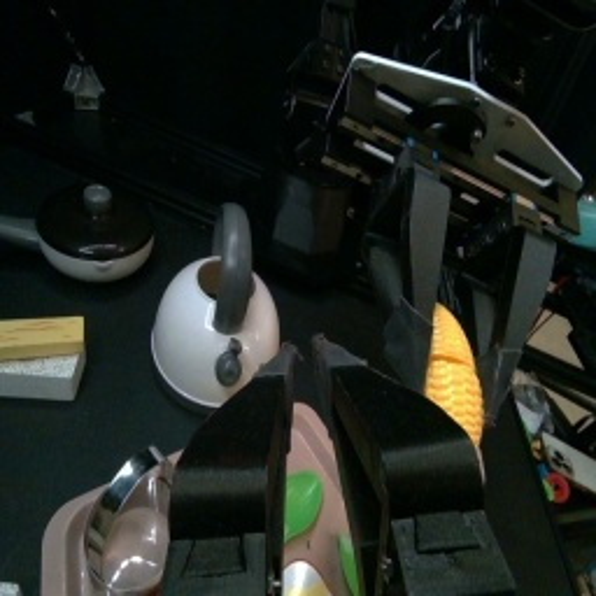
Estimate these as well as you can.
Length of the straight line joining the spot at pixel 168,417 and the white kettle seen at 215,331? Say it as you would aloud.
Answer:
Seven centimetres
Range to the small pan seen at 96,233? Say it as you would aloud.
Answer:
Thirty-six centimetres
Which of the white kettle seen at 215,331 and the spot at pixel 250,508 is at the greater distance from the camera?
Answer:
The white kettle seen at 215,331
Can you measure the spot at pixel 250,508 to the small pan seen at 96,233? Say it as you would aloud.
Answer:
Thirty-six centimetres
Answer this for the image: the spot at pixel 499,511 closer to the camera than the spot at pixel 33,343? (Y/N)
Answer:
N
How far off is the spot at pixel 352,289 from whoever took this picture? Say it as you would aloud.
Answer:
Forty-nine centimetres
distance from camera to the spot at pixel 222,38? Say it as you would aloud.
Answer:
Fifty-nine centimetres
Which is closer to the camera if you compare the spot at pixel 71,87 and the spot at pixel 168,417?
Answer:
The spot at pixel 168,417
